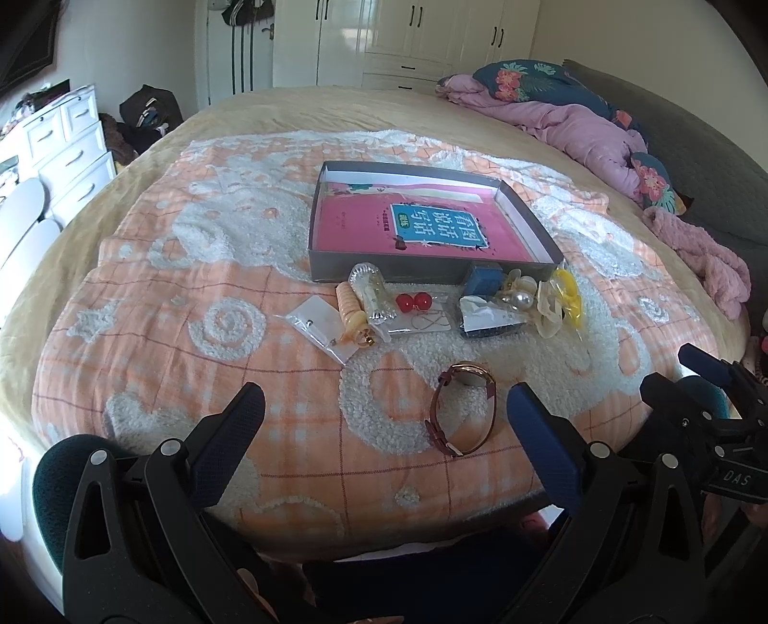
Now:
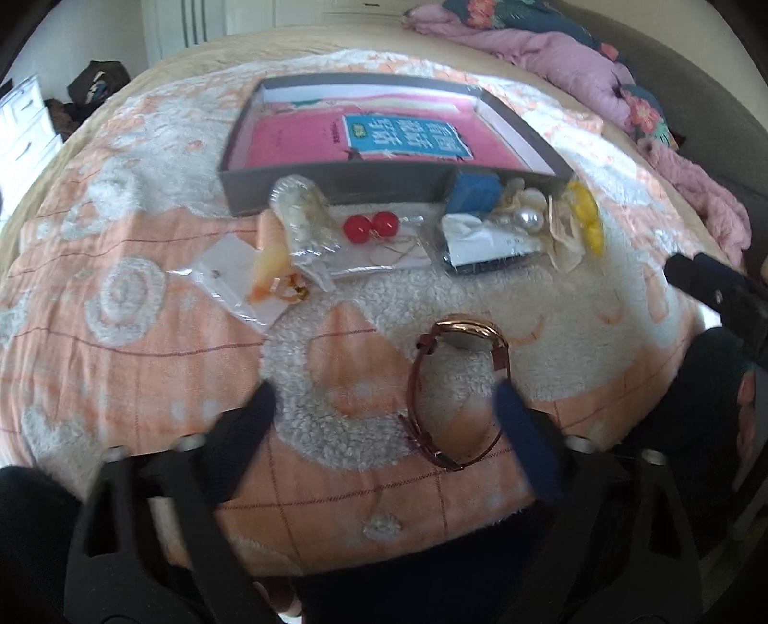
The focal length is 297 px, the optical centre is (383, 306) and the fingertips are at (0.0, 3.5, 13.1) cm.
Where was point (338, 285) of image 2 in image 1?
[392, 339]
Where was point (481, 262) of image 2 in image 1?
[484, 330]
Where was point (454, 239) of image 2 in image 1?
[467, 314]
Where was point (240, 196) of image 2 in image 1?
[321, 269]
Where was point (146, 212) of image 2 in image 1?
[239, 264]
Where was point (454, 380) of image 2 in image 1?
[461, 403]
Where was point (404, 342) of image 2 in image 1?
[431, 378]
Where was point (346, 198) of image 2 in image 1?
[395, 279]
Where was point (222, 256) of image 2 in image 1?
[312, 310]
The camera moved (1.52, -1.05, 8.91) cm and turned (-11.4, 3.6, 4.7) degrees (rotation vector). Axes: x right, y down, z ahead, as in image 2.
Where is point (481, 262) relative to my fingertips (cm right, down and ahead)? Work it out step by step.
Match in image 1: (484, 330)
Lens distortion: too large to triangulate
Depth ≈ 17.4 cm
Right of the camera ≈ 6.0 cm
Down from the camera ≈ -2.7 cm
From the fingertips = (right, down, depth) - fingertips = (6.0, -2.7, 17.4) - (0.0, 3.5, 13.1) = (6.0, -6.2, 4.3) cm
Between the fingers? no
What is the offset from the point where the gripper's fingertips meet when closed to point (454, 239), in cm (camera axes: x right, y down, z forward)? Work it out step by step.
Match in image 1: (467, 314)
Lens distortion: too large to triangulate
Depth ≈ 17.4 cm
Right of the camera ≈ 4.3 cm
Down from the camera ≈ -4.1 cm
From the fingertips = (right, down, depth) - fingertips = (4.3, -4.1, 17.4) - (0.0, 3.5, 13.1) = (4.3, -7.6, 4.3) cm
Between the fingers? no
